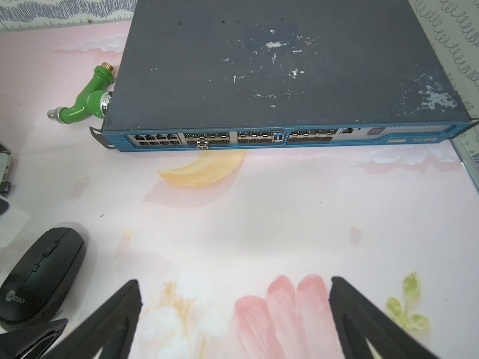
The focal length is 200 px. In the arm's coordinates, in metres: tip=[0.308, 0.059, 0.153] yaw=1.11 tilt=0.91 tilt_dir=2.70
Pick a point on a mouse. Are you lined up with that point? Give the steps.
Mouse: pixel (35, 287)
Where the gripper would land if lowered vertically: (238, 284)
Error right in the image ~ -0.204 m
Error up in the image ~ -0.003 m
Image right, in the arm's axes = (cos(yaw), sin(yaw)) = (cos(1.11), sin(1.11)) = (0.445, 0.896)
Image up, in the arm's axes = (-sin(yaw), cos(yaw)) = (-0.896, 0.445)
Move = error right * image right + error up * image up = -0.204 * (0.445, 0.896) + (-0.003) * (-0.896, 0.445) = (-0.088, -0.184) m
Goal = tip + move = (0.308, 0.059) + (-0.088, -0.184) = (0.220, -0.125) m
Distance to move = sqrt((-0.088)**2 + (-0.184)**2) = 0.204 m
Lined up (within 0.02 m)? 0.204 >= 0.02, so no
